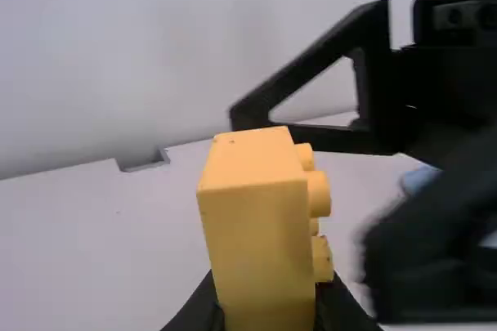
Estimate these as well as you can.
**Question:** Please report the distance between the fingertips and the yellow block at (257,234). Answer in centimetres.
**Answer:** 4.2 centimetres.

